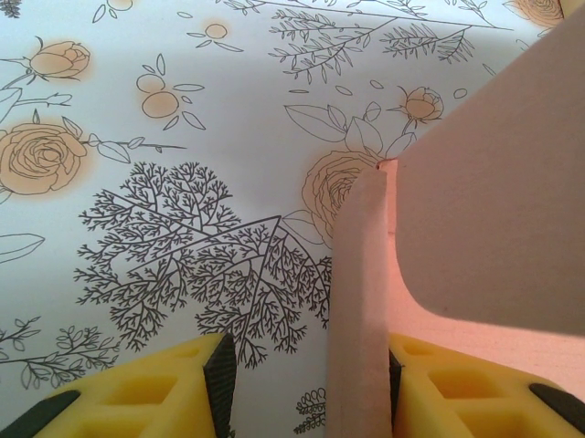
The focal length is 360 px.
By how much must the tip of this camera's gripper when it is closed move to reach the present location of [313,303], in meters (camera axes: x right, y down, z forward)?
(0.004, -0.008, 0.019)

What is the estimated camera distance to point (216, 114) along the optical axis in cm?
13.0

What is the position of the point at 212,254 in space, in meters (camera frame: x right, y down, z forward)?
(-0.026, 0.011, 0.112)

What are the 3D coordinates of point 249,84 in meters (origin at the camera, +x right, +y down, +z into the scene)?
(-0.018, -0.053, 0.138)

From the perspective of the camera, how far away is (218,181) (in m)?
0.121

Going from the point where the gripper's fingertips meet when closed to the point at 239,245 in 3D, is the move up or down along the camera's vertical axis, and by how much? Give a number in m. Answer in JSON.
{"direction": "up", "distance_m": 0.026}

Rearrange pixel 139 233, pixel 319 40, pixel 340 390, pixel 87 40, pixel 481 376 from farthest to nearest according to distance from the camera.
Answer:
pixel 319 40, pixel 87 40, pixel 139 233, pixel 340 390, pixel 481 376

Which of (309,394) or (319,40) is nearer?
(309,394)

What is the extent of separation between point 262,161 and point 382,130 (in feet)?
0.167

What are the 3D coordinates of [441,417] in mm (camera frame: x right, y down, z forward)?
(23, 31, 55)

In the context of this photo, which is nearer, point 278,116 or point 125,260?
point 125,260

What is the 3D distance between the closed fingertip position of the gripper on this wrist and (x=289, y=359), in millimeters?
14

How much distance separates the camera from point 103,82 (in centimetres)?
12.7

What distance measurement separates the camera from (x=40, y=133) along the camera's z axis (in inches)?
4.56

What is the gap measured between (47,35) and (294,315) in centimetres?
13.5

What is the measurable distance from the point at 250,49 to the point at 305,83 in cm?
2.7

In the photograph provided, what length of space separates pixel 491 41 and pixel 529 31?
27 mm

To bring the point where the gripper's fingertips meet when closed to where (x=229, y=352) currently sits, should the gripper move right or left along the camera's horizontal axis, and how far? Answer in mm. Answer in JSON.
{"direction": "left", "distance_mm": 19}

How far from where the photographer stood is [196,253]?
111 mm

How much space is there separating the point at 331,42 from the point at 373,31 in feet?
0.075

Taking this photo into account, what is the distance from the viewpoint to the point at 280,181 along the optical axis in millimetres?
126

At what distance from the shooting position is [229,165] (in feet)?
0.407

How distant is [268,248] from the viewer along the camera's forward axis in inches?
4.57

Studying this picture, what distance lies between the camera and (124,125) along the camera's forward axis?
0.122 metres

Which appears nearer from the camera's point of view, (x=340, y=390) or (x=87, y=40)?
(x=340, y=390)

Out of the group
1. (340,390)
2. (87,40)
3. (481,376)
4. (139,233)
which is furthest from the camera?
(87,40)
